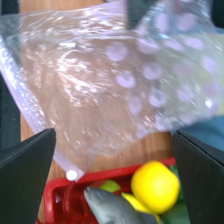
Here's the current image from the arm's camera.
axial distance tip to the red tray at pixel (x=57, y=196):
1.6 centimetres
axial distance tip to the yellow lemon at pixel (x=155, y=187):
2.5 centimetres
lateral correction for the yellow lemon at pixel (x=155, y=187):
right by 6.6 centimetres
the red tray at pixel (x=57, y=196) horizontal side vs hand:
left
